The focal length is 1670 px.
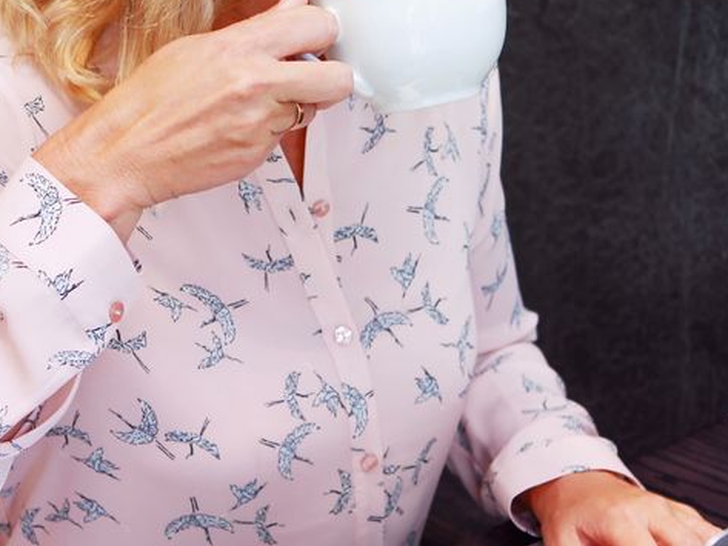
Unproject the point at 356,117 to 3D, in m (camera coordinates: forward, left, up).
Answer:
(1.15, 0.01, 0.11)

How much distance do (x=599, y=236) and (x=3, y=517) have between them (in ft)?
2.19

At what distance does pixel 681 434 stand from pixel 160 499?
0.65m

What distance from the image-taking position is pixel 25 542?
3.59 ft

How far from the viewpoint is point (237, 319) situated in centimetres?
106

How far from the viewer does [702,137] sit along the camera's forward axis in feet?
4.68

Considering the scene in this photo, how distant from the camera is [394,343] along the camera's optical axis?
113 cm

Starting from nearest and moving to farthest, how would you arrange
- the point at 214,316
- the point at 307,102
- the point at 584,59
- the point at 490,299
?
1. the point at 307,102
2. the point at 214,316
3. the point at 490,299
4. the point at 584,59

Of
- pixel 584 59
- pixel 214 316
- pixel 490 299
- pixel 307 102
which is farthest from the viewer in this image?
pixel 584 59

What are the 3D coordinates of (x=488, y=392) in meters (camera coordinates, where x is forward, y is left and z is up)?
(1.22, -0.09, -0.09)

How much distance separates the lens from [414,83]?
0.84 m

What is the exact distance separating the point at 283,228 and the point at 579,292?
58cm

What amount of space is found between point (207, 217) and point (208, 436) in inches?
5.5

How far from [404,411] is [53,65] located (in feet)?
1.08

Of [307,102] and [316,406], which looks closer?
[307,102]

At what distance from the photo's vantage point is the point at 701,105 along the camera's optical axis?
1.42 metres

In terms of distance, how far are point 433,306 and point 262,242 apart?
146 mm

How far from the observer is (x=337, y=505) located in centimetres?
111

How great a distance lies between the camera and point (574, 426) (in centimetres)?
115

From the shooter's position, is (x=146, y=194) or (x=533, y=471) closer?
(x=146, y=194)

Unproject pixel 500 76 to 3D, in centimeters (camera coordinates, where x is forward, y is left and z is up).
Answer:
(163, -13, 19)

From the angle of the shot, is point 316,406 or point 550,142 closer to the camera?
point 316,406

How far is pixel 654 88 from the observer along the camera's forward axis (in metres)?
1.46
